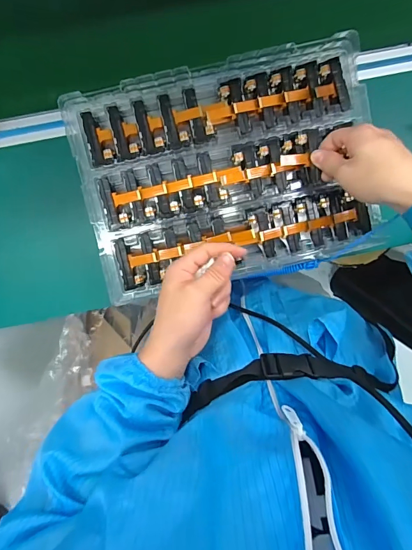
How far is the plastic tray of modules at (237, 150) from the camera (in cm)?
49.2
